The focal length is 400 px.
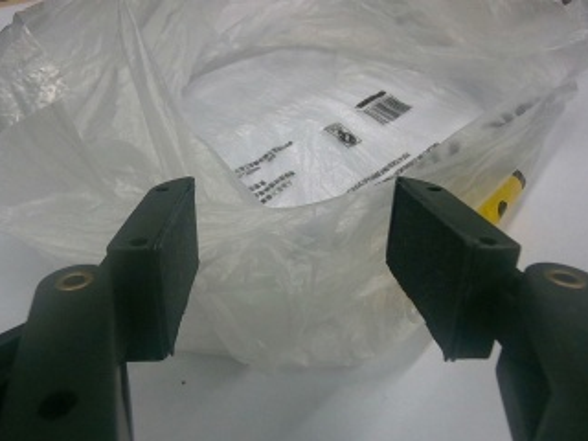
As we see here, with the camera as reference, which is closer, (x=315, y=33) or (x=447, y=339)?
(x=447, y=339)

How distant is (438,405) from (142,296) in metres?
0.13

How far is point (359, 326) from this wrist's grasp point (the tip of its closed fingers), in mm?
76

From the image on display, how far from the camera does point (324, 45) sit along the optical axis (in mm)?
327

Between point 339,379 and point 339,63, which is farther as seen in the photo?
point 339,63

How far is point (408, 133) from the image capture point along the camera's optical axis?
0.27 metres

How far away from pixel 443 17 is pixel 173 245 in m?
0.32

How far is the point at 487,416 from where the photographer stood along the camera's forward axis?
16.0cm

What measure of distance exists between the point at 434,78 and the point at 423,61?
1.8cm

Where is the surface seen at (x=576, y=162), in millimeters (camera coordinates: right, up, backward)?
(187, 38, -276)

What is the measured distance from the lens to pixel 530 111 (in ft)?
0.78

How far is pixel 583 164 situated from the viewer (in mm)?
276

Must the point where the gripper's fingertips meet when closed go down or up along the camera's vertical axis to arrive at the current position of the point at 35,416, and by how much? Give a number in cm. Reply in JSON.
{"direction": "down", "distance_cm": 2.8}

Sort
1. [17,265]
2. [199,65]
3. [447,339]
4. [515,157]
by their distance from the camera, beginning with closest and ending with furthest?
[447,339]
[17,265]
[515,157]
[199,65]

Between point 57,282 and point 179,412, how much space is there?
0.10 metres

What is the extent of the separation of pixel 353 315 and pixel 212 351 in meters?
0.06

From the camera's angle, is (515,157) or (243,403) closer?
(243,403)

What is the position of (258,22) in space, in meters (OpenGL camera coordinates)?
(-0.029, 0.156, -0.313)

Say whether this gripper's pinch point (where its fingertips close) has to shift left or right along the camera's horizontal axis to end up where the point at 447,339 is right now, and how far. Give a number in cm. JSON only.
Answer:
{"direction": "right", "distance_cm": 3.5}

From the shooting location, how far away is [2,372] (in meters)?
0.06

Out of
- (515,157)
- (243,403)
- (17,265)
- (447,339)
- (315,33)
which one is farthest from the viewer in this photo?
(315,33)

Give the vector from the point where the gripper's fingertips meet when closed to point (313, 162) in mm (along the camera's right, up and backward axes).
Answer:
(13, 30, -133)

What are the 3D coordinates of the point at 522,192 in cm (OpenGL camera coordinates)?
(13.8, 1.7, -25.0)

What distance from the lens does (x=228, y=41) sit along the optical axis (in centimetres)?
30.2

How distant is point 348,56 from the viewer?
0.33 meters

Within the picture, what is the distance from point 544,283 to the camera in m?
0.07
